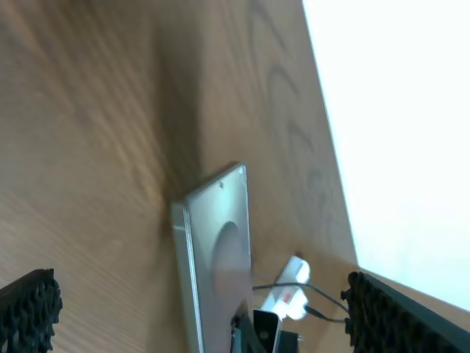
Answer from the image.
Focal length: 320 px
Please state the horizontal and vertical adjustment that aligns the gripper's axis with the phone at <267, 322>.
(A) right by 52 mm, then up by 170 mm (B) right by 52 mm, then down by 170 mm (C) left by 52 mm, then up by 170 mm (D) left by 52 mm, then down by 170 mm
B
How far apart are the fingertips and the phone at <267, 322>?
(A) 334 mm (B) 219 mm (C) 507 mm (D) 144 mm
B
